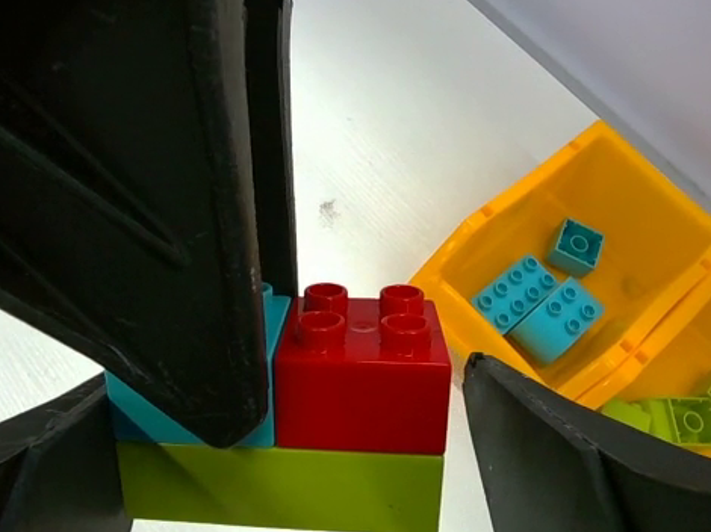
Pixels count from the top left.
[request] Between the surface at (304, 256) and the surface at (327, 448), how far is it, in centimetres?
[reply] Around 31.8 cm.
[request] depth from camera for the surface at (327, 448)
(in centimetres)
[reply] Around 11.0 cm.
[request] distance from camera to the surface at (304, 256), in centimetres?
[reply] Around 42.4 cm.
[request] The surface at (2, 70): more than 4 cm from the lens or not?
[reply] Yes.
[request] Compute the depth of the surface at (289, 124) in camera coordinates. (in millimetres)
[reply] Around 128 mm.
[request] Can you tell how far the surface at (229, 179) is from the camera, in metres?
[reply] Around 0.083 m.
